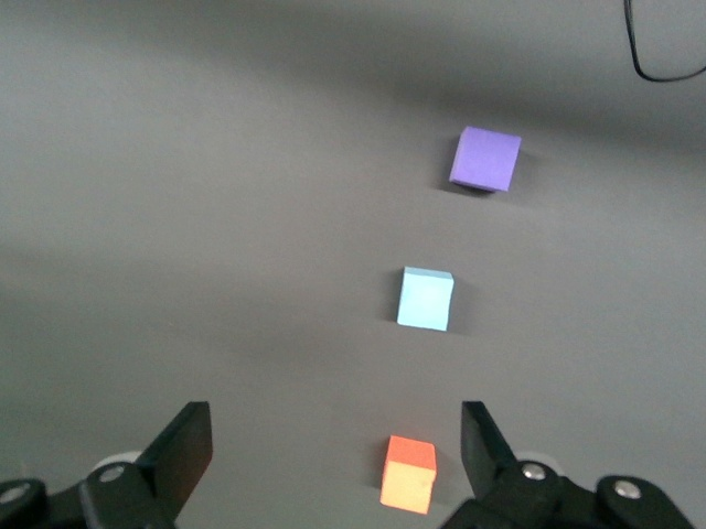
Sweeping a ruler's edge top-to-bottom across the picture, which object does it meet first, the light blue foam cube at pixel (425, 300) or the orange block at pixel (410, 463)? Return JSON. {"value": "the light blue foam cube"}
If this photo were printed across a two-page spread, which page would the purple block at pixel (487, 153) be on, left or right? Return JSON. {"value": "right"}
